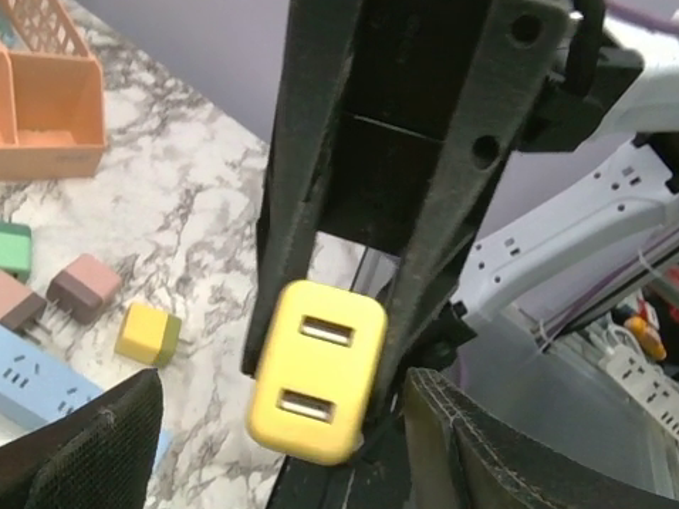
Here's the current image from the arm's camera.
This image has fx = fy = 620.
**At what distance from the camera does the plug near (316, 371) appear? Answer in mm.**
141

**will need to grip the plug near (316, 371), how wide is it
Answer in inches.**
1.0

